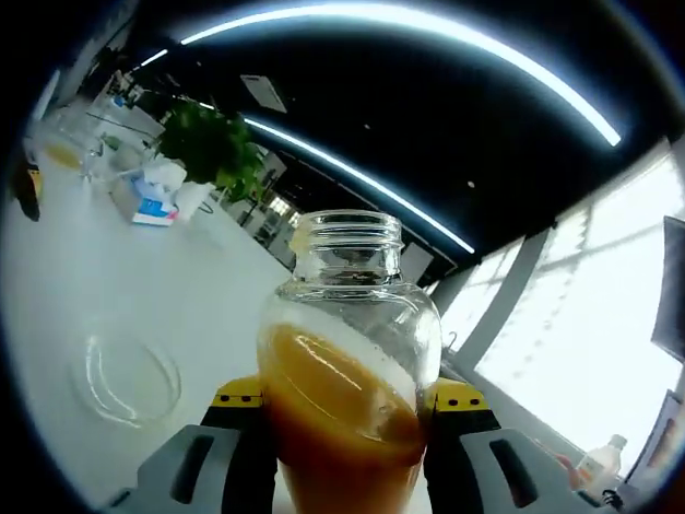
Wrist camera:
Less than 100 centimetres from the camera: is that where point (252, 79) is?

no

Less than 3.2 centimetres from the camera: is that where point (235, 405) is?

no

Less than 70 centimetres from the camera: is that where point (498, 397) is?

no

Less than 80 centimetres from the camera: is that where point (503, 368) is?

no

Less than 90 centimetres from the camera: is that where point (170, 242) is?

yes

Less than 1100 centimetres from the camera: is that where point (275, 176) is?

yes

